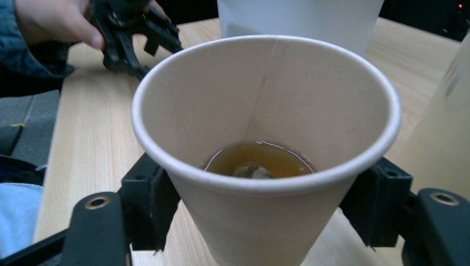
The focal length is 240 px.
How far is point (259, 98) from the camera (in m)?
0.113
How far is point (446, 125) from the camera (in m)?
0.132
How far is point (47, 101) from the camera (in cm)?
144.8
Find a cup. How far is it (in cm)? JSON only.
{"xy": [335, 21], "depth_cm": 22.9}
